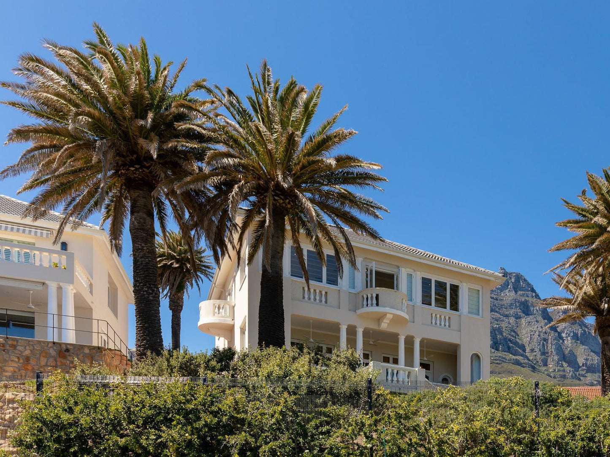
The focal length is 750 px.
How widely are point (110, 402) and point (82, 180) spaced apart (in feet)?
32.6

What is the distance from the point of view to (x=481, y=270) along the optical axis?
37.1m

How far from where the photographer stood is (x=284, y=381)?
1905 centimetres

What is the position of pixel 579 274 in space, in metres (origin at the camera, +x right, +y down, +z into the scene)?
(13.51, 2.28, 37.09)

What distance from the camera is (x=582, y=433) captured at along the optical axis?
2019 centimetres

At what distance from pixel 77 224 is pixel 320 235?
9.29 m

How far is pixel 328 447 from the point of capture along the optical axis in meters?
18.1

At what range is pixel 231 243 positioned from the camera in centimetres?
2652

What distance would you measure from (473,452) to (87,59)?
17.0m

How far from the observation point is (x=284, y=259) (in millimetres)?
32125

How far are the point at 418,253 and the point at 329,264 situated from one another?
5.40 metres

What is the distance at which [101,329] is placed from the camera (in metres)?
35.8

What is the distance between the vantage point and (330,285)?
3291 cm

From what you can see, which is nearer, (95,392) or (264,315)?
(95,392)

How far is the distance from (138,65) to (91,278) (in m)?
13.2

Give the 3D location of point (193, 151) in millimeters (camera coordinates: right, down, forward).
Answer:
(-3782, -2590, 25469)

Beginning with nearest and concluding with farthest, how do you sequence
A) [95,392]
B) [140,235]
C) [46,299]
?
[95,392] < [140,235] < [46,299]

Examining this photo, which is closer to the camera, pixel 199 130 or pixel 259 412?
pixel 259 412

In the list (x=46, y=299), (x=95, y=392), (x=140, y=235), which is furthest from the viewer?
(x=46, y=299)

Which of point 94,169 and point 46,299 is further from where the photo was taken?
point 46,299

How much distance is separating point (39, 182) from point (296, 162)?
8.75m

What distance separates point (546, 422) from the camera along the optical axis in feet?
65.8

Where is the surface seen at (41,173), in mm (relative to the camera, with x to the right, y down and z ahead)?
(-8583, -1809, 24547)
